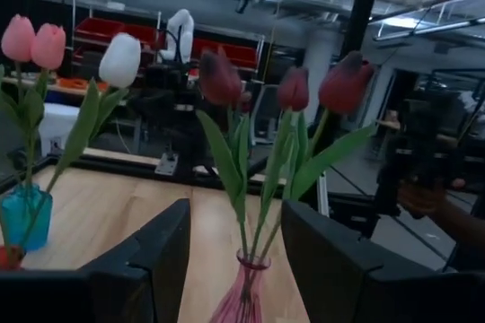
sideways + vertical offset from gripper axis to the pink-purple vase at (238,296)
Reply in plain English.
It's 15 mm right and 176 mm down in the gripper's frame.
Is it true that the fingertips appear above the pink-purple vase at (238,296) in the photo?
Yes.
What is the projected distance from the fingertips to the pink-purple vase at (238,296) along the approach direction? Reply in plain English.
139 mm forward.
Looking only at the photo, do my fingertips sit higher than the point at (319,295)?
Yes.
